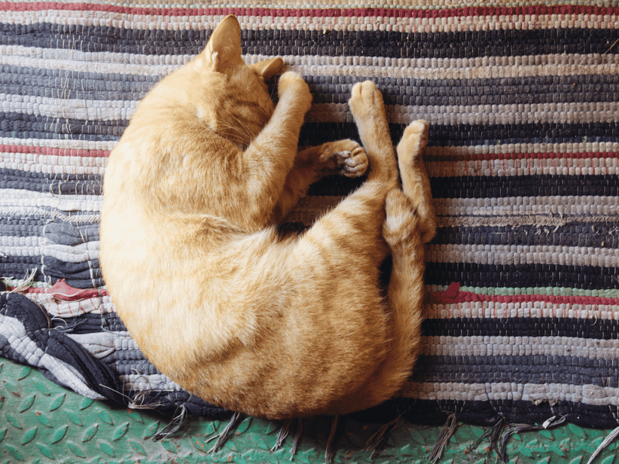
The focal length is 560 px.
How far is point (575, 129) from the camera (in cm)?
53.8
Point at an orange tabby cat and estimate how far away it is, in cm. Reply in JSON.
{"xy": [236, 251], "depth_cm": 47.3}
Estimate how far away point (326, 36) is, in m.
0.552
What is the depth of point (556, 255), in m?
0.534
